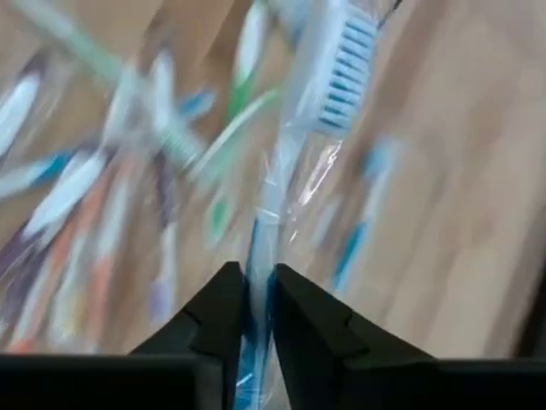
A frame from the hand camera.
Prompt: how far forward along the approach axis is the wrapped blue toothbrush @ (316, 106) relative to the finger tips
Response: 0.009 metres

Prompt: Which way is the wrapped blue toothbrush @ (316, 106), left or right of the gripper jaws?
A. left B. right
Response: B. right

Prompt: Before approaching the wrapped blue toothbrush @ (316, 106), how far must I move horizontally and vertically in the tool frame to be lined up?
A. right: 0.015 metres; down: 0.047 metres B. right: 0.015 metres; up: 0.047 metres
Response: B. right: 0.015 metres; up: 0.047 metres

